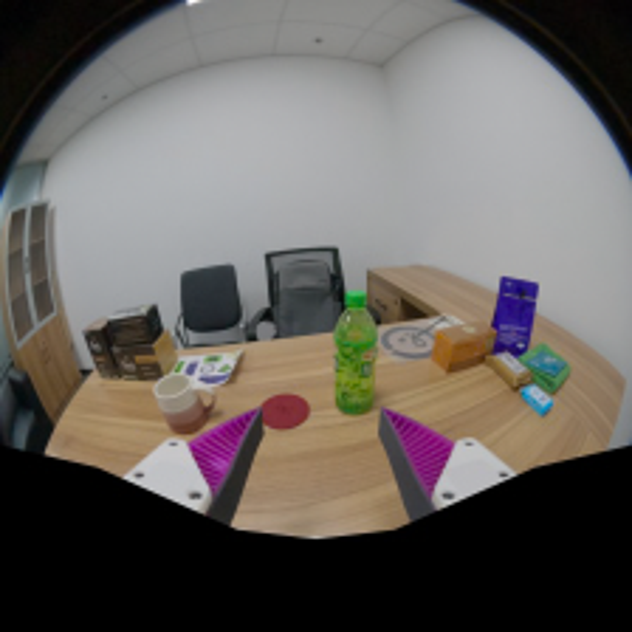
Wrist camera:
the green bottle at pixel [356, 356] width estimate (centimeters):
5.8
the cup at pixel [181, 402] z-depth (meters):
0.327
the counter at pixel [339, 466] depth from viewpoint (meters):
0.291
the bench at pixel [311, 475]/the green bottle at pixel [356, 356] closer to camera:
bench
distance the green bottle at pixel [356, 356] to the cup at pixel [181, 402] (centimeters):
28.0
